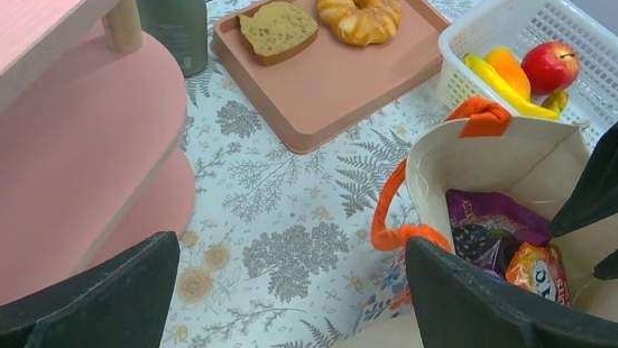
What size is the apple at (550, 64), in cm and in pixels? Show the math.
Physical size ~ 7.4 cm
Endpoints: (542, 43), (560, 89)
Size in pixels = sqrt((560 - 542)**2 + (89 - 43)**2) = 49 px
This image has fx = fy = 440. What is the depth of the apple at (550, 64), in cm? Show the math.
Depth = focal length * physical size / size in pixels = 440 * 7.4 / 49 = 66.4 cm
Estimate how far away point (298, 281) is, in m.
0.512
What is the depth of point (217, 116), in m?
0.595
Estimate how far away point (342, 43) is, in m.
0.666
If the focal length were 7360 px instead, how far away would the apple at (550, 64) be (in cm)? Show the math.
Depth = focal length * physical size / size in pixels = 7360 * 7.4 / 49 = 1111.5 cm
